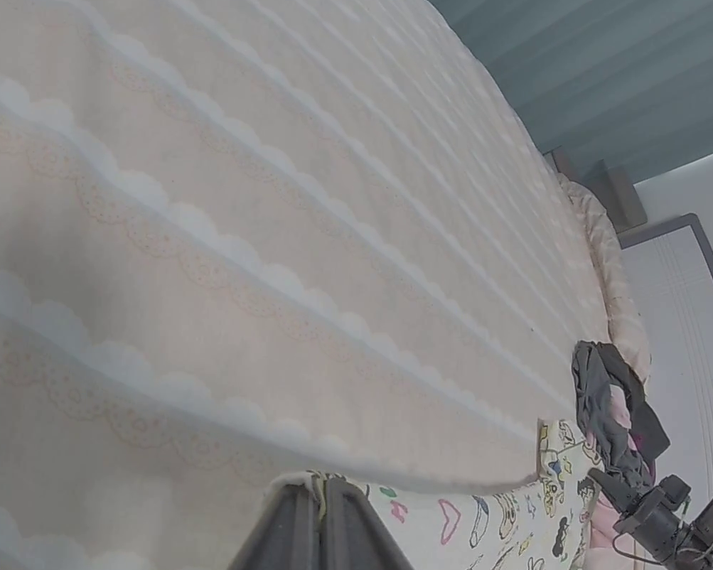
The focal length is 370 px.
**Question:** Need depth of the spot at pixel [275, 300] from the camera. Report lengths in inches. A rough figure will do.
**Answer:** 8 inches

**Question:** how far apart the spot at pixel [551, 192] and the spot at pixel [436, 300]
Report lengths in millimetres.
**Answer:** 828 millimetres

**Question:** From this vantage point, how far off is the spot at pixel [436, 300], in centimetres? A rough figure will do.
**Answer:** 31 centimetres

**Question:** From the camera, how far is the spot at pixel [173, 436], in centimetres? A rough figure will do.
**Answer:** 13 centimetres

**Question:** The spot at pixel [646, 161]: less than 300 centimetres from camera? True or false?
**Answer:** true

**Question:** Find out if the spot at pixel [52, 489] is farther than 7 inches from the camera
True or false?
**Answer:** false

